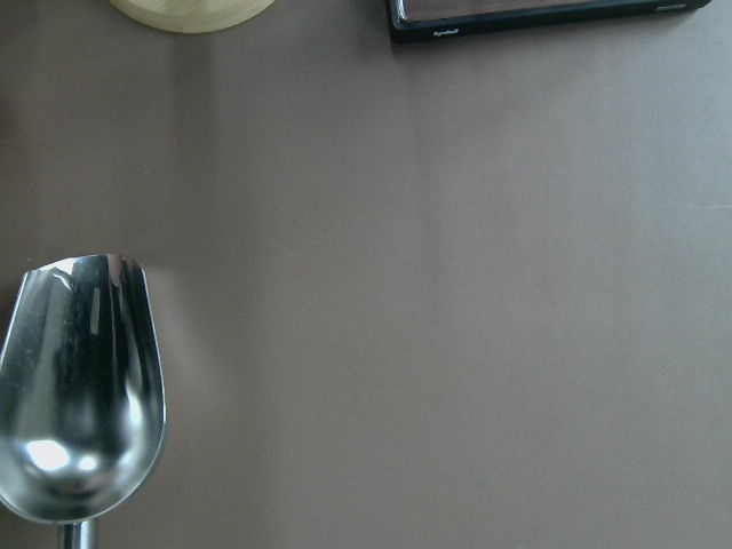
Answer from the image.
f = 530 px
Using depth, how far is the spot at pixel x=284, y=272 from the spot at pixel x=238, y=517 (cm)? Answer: Approximately 15.2 cm.
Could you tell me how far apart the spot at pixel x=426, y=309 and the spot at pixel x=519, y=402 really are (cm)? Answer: Approximately 8.3 cm.
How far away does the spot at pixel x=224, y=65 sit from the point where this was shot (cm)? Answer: Approximately 34.1 cm.
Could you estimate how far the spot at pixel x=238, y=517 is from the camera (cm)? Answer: Approximately 32.3 cm.
